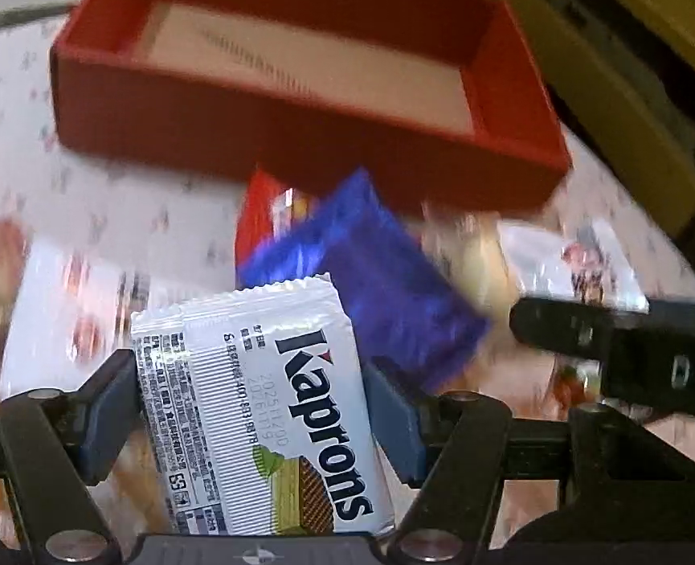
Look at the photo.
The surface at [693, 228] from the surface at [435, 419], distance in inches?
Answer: Looks like 16.4 inches.
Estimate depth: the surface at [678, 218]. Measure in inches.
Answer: Approximately 16.9 inches.
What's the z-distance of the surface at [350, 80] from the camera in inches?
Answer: 16.4 inches, roughly.
